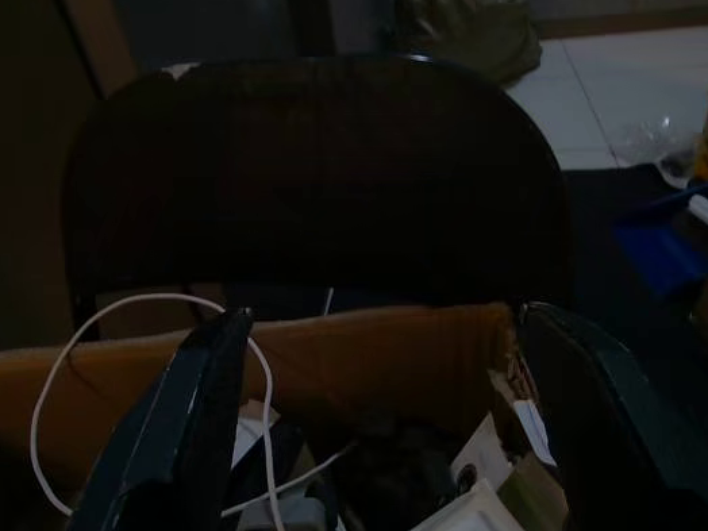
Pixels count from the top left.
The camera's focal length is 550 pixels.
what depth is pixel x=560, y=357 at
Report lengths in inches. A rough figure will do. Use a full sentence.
The distance between the lens and pixel x=560, y=357 is 4 in.
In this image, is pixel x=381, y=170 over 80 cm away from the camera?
No
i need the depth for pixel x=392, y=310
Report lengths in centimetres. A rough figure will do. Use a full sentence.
The range from the camera to pixel x=392, y=310 is 38 cm.
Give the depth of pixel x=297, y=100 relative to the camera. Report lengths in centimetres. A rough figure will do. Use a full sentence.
The camera sees pixel x=297, y=100 at a depth of 38 cm.
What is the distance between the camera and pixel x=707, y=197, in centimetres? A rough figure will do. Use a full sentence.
The distance between the lens and pixel x=707, y=197 is 119 cm.
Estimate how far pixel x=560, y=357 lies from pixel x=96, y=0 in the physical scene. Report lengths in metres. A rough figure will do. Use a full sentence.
The segment joining pixel x=96, y=0 and pixel x=560, y=357 has a length of 0.57 m.
